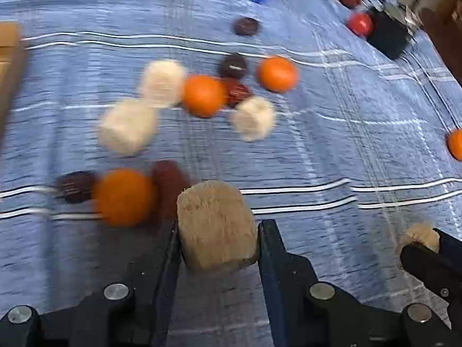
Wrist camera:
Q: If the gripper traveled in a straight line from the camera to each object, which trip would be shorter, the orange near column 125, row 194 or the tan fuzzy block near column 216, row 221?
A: the tan fuzzy block
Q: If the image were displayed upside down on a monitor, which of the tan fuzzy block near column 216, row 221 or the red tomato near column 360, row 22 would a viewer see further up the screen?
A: the tan fuzzy block
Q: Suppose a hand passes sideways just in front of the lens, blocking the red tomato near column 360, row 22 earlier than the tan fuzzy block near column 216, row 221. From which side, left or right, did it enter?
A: right
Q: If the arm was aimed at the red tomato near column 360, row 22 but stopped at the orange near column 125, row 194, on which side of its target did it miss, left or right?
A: left
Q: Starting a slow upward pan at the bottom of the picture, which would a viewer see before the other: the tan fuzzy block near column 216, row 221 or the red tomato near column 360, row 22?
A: the tan fuzzy block
